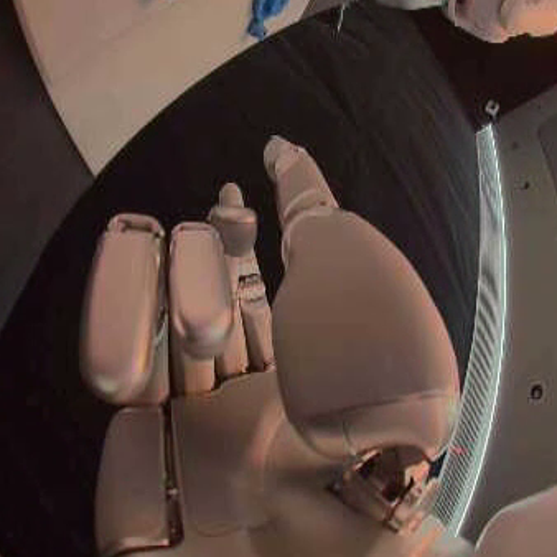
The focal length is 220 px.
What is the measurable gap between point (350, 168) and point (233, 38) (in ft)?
2.179

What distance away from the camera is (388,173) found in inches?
33.51

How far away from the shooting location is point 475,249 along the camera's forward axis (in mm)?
1151

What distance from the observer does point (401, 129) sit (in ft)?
3.128

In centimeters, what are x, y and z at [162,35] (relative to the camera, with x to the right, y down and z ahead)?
(-9.3, -14.6, 11.4)

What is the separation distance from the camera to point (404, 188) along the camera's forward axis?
2.914ft

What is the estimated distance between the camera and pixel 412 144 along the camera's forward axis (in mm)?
979

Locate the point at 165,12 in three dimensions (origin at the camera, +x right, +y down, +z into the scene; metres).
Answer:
(-0.084, -0.148, 0.098)

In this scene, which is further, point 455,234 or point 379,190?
point 455,234

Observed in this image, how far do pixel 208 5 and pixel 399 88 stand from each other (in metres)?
1.426

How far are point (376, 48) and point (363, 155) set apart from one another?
83.4cm

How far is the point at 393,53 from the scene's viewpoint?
108.9cm

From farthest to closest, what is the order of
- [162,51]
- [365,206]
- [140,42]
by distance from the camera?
[365,206], [162,51], [140,42]

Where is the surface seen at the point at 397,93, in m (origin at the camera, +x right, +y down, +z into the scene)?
(0.719, -0.866, 1.006)

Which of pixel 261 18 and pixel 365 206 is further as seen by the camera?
pixel 365 206

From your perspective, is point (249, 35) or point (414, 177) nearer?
point (249, 35)

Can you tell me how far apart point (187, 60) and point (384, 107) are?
112.5cm

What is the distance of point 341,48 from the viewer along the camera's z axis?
0.855 m

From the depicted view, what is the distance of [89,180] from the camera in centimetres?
16.0

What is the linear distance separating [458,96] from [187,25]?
2975mm

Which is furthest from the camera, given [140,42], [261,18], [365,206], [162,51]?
[365,206]

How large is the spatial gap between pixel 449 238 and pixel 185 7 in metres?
1.364

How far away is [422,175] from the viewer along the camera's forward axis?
38.29 inches
